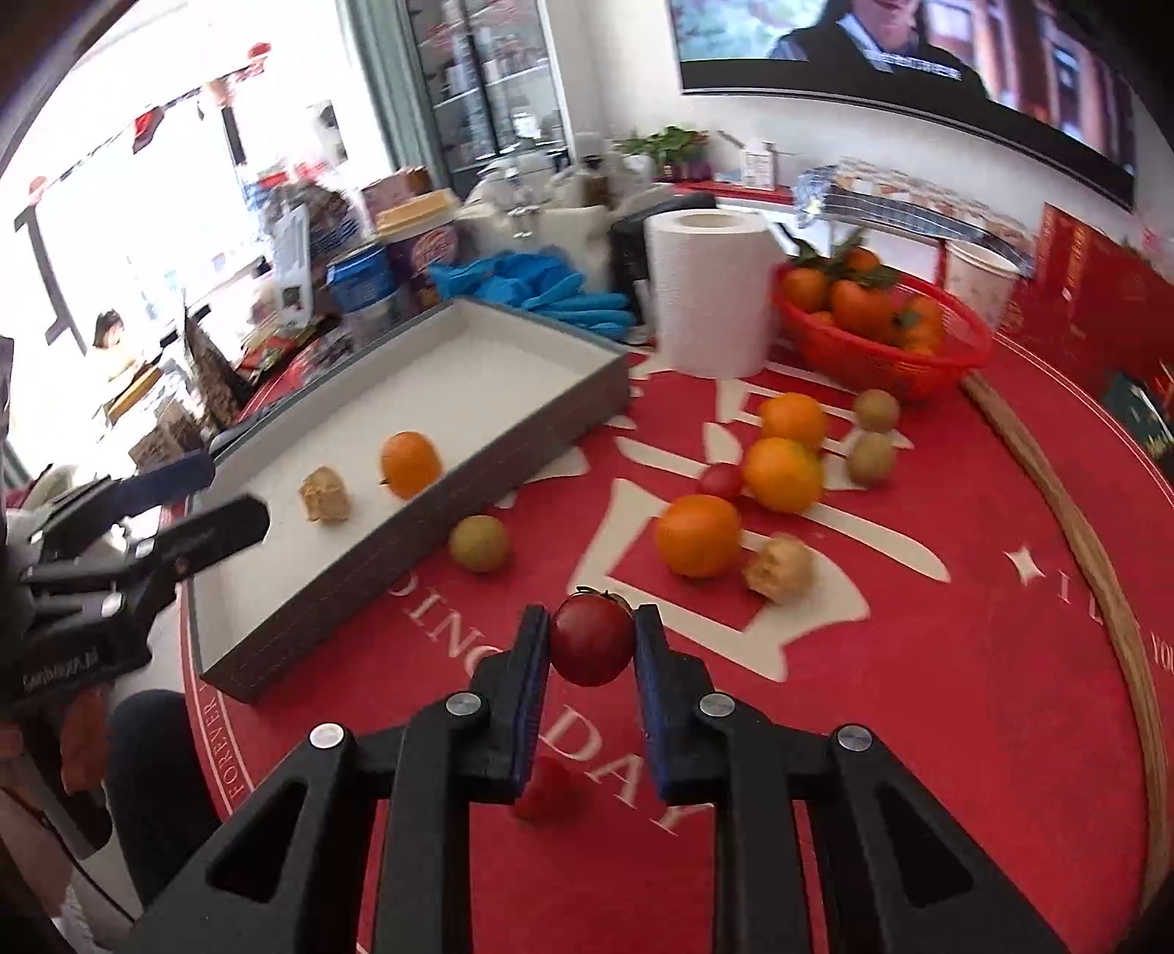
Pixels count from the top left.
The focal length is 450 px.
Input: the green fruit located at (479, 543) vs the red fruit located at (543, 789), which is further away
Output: green fruit
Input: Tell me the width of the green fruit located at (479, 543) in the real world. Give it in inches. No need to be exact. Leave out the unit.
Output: 1
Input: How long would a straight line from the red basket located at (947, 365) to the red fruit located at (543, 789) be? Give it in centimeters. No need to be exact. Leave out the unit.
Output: 28
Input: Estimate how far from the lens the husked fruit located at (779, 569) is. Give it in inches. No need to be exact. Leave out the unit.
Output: 6
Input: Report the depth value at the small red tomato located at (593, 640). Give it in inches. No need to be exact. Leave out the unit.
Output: 4
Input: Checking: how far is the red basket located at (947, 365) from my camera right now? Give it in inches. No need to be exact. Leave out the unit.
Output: 7
